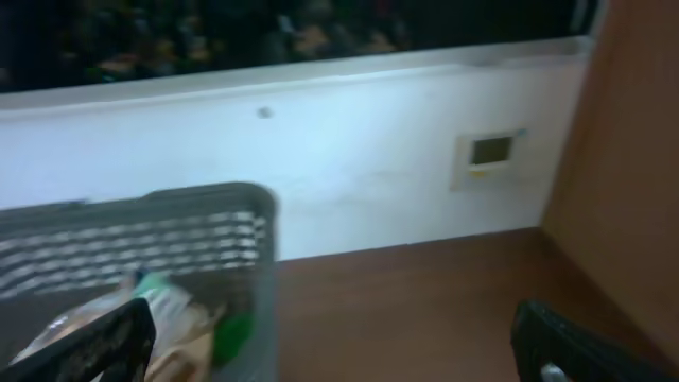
Q: The spot at pixel (122, 75) — depth?
A. 0.55 meters
B. 0.99 meters
A: A
Q: Looking at this photo, is the spot at pixel (285, 31) or the spot at pixel (549, 154) farther from where the picture was taken?
A. the spot at pixel (549, 154)
B. the spot at pixel (285, 31)
A: A
Q: Would you say the spot at pixel (403, 73) sits under 0.89 meters away from the camera?
A. No
B. Yes
A: B
Q: Depth check: is the spot at pixel (22, 348) in front of the spot at pixel (575, 168) from the camera's point of view?
A. No
B. Yes
A: B
Q: I'd like the distance from the camera to the spot at pixel (126, 20).
A. 0.51 meters
B. 0.96 meters
A: A
Q: Tell me how far it is between the spot at pixel (575, 168) and the spot at pixel (122, 75).
A. 0.55 meters
B. 0.83 meters
A: B
